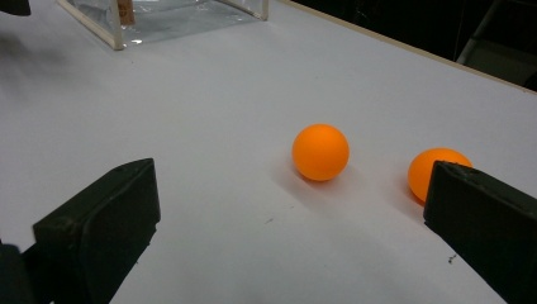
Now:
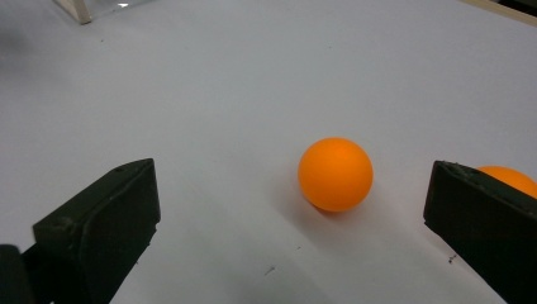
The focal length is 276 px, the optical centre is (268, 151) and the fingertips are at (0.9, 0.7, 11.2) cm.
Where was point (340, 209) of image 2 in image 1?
[324, 178]
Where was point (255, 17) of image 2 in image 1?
[257, 54]
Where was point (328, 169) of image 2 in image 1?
[315, 143]
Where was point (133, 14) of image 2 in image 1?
[159, 46]
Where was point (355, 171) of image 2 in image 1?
[335, 148]
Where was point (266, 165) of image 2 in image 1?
[265, 152]
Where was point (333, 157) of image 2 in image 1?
[319, 137]
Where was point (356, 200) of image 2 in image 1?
[337, 170]
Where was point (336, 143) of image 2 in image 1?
[321, 128]
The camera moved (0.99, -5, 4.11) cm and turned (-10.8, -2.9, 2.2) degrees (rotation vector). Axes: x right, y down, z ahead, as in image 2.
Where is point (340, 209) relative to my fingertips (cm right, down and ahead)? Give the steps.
In image 1: (324, 178)
Lens distortion: small
With the camera's turn undone = (324, 178) rotated by (10.8, 2.9, -2.2) degrees = (339, 123)
Disparity in y = 123 - 209 = -86 px
Pixels from centre = 123 - 151 = -28 px
Depth = (focal length × move down - pixels from centre × move ahead) / disparity = (276 × (-5) - (-28) × 4.11) / (-86) = (-1380 - (-115.08)) / (-86) = -1264.92 / (-86) = 14.7 cm
Right of the camera = (x - centre x) × depth / focal length = (340 - 268) × 14.7 / 276 = 3.8 cm
Down from the camera = (y - centre y) × depth / focal length = (209 - 151) × 14.7 / 276 = 3.1 cm
From the fingertips = (right, down, depth) - fingertips = (3.8, 3.1, 14.7) - (0.9, 0.7, 11.2) = (2.9, 2.4, 3.5) cm
Between the fingers? no
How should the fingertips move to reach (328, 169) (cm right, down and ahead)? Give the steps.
In image 1: (315, 143)
Lens distortion: small
With the camera's turn undone = (315, 143) rotated by (10.8, 2.9, -2.2) degrees = (330, 87)
Disparity in y = 87 - 169 = -82 px
Pixels from centre = 87 - 151 = -64 px
Depth = (focal length × move down - pixels from centre × move ahead) / disparity = (276 × (-5) - (-64) × 4.11) / (-82) = (-1380 - (-263.04)) / (-82) = -1116.96 / (-82) = 13.6 cm
Right of the camera = (x - centre x) × depth / focal length = (328 - 268) × 13.6 / 276 = 3.0 cm
Down from the camera = (y - centre y) × depth / focal length = (169 - 151) × 13.6 / 276 = 0.9 cm
From the fingertips = (right, down, depth) - fingertips = (3.0, 0.9, 13.6) - (0.9, 0.7, 11.2) = (2.1, 0.2, 2.4) cm
Between the fingers? no
